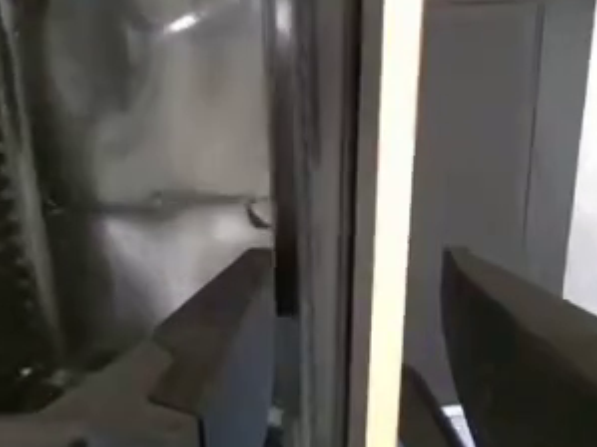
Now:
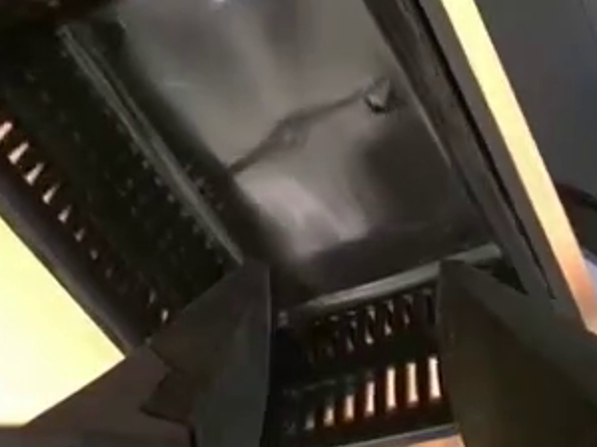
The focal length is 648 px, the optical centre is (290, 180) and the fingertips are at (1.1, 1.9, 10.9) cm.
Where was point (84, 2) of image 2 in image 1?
out of view
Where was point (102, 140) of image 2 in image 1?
out of view
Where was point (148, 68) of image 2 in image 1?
[54, 55]
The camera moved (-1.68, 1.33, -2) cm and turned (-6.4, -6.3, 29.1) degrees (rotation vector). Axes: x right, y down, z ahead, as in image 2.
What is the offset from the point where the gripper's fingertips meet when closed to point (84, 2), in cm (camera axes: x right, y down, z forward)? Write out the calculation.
Same point in image 1: out of view, so can't triangulate
Depth ≈ 19.2 cm
Right of the camera = (x − centre x) × depth / focal length = (84 − 290) × 19.2 / 648 = -6.1 cm
Down from the camera = (y − centre y) × depth / focal length = (2 − 180) × 19.2 / 648 = -5.3 cm
From the fingertips = (right, down, depth) − fingertips = (-6.1, -5.3, 19.2) − (1.1, 1.9, 10.9) = (-7.2, -7.2, 8.3) cm
Would the fingertips close on that exact spot? no
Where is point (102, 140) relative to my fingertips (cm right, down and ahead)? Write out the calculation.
Same point in image 1: out of view, so can't triangulate
Depth ≈ 20.5 cm
Right of the camera = (x − centre x) × depth / focal length = (102 − 290) × 20.5 / 648 = -5.9 cm
Down from the camera = (y − centre y) × depth / focal length = (140 − 180) × 20.5 / 648 = -1.3 cm
From the fingertips = (right, down, depth) − fingertips = (-5.9, -1.3, 20.5) − (1.1, 1.9, 10.9) = (-7.0, -3.2, 9.6) cm
Would the fingertips close on that exact spot? no
